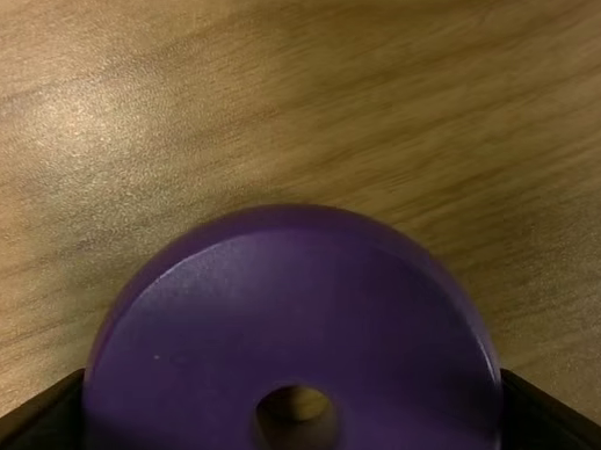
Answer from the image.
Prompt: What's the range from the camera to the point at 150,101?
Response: roughly 8.8cm

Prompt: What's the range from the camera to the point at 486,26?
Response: roughly 9.0cm

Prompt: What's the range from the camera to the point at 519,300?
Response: roughly 9.6cm

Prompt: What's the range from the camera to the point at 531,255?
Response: roughly 9.6cm

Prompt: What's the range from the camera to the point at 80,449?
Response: roughly 7.8cm

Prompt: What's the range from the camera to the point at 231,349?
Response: roughly 7.5cm

